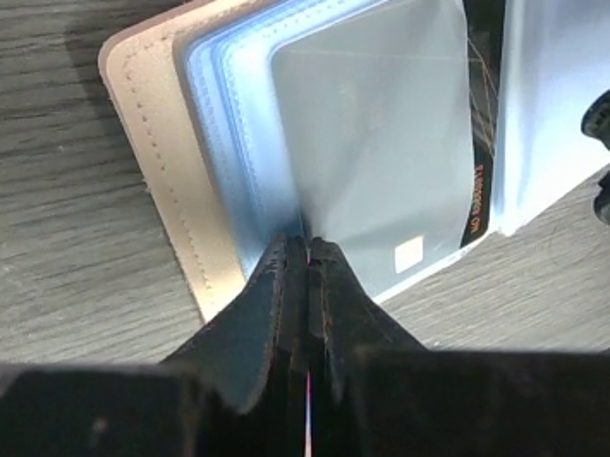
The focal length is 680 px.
The straight-line distance between the tan cover at (155, 114) and the spot at pixel (579, 97) is 11.4 centimetres.
From the viewpoint of this photo, the tan cover at (155, 114) is 11.6 centimetres away.
Out of the spot at pixel (428, 308) and the spot at pixel (579, 97), closest to the camera is the spot at pixel (579, 97).
Seen from the camera, the spot at pixel (533, 103) lies at a depth of 16.3 centimetres.
Between the spot at pixel (576, 136) and the spot at pixel (258, 64), the more distant from the lens is the spot at pixel (576, 136).
